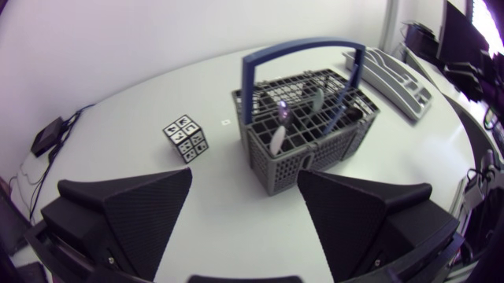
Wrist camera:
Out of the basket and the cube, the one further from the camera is the cube.
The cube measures 6 cm across.
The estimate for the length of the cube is 8 cm.
